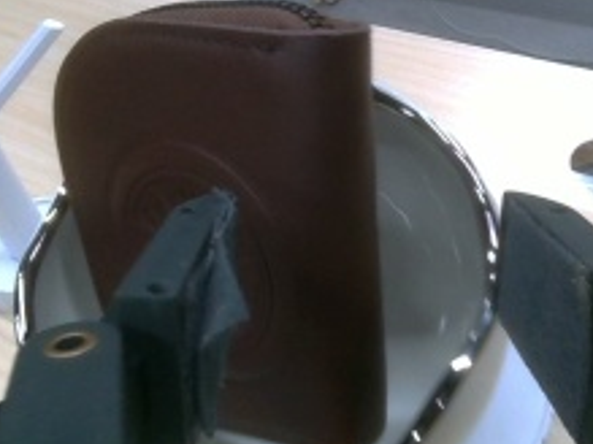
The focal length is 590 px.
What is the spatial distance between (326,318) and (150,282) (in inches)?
1.58

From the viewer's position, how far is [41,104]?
0.379 meters

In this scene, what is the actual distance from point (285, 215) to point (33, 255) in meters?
0.095

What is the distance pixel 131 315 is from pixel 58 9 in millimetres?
476

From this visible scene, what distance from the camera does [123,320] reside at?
68 millimetres

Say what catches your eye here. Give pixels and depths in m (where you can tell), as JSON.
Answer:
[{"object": "wallet", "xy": [307, 215], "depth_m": 0.097}, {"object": "bowl", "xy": [445, 266]}]

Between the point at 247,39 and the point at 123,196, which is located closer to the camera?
the point at 247,39

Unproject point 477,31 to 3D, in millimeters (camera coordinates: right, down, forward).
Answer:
(502, -528, 1591)

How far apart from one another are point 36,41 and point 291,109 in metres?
0.163

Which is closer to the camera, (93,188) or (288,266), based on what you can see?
(288,266)

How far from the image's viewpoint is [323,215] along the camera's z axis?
0.316ft

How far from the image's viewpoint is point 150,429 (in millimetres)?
72

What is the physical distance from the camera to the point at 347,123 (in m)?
0.094

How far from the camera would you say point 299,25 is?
92 mm

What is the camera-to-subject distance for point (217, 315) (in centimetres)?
8.3

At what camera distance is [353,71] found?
9.0cm

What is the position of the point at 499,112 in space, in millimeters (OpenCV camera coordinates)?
(115, -62, 328)
